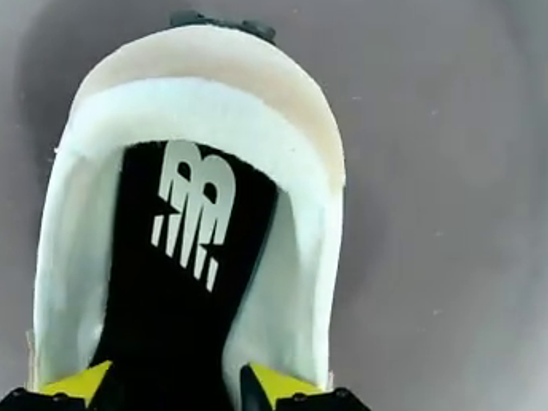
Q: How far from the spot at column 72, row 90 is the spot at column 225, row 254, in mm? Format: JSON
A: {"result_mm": 112}
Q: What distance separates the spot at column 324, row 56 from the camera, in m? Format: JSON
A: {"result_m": 0.160}
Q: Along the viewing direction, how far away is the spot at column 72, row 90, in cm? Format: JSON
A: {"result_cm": 13.9}
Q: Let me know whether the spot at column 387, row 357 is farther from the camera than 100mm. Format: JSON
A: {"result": true}
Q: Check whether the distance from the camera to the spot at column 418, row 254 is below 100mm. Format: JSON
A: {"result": false}
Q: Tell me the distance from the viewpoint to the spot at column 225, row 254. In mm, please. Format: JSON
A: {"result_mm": 125}
